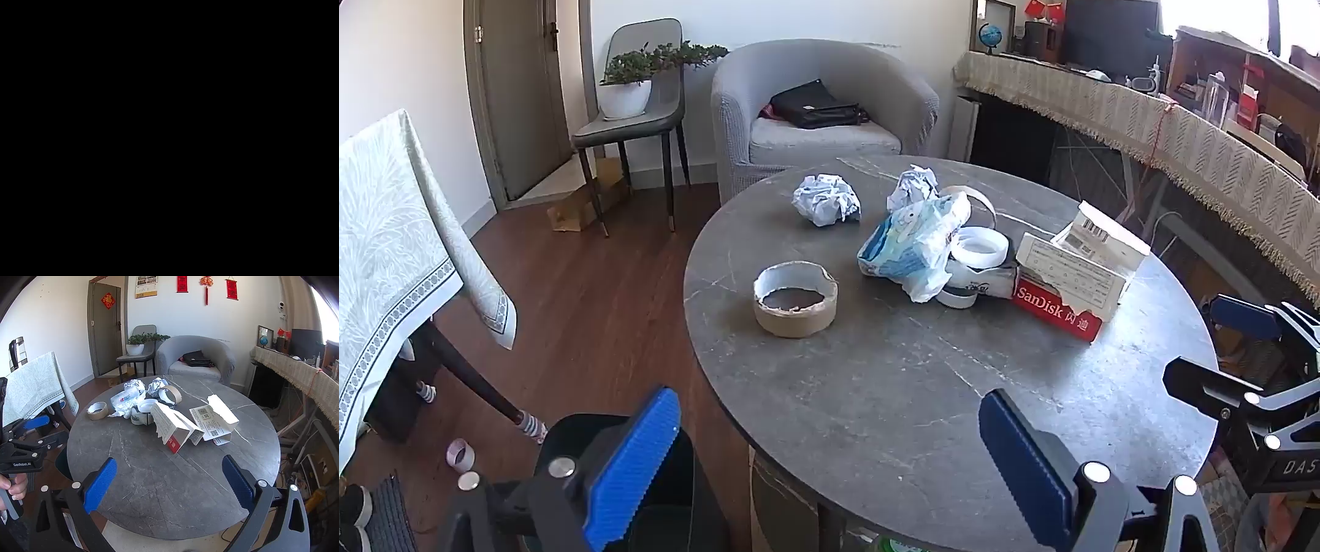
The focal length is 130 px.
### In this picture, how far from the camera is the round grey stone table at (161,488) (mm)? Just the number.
148

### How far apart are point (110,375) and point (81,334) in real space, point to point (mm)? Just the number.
1018

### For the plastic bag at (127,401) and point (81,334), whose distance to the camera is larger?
point (81,334)

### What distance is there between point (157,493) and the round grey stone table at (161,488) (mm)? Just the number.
8

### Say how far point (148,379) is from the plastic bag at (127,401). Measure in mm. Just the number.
247

